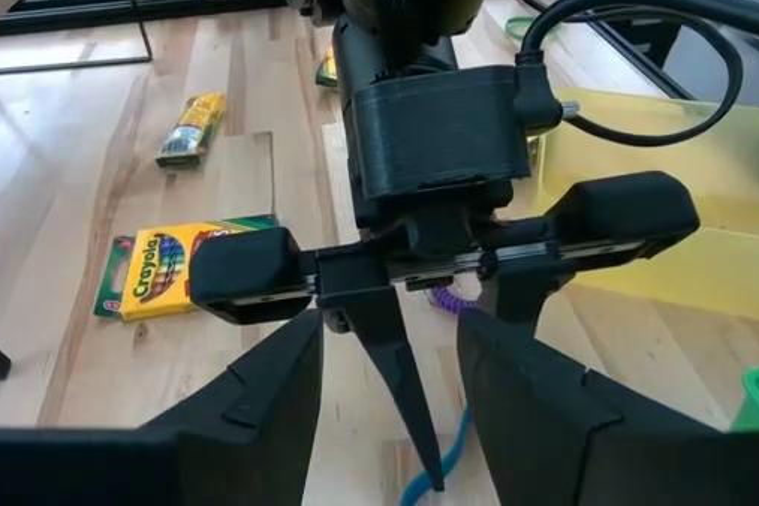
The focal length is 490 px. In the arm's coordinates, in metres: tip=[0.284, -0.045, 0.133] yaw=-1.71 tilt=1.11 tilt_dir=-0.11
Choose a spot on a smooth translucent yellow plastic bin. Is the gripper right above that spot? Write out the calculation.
Smooth translucent yellow plastic bin: pixel (743, 268)
Where the gripper would land: below the picture
Offset right in the picture ≈ 0.191 m
Offset up in the picture ≈ 0.102 m
Picture right, in the arm's axes = (cos(yaw), sin(yaw)) = (cos(-1.71), sin(-1.71)) = (-0.139, -0.990)
Picture up, in the arm's axes = (-sin(yaw), cos(yaw)) = (0.990, -0.139)
Move = offset right × picture right + offset up × picture up = 0.191 × (-0.139, -0.990) + 0.102 × (0.990, -0.139) = (0.074, -0.203) m
Target = tip + move = (0.284, -0.045) + (0.074, -0.203) = (0.358, -0.248) m
Distance to move = √(0.074² + (-0.203)²) = 0.216 m
Lined up (within 0.02 m)? 0.216 ≥ 0.02, so no
